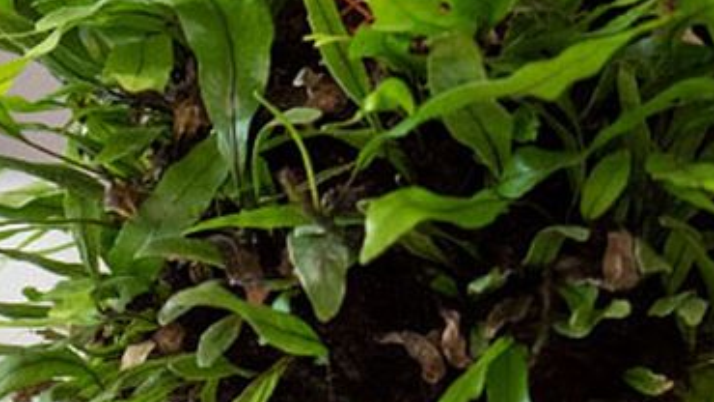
The depth of the narrow green leaf at (527,80) is 44.4 inches.
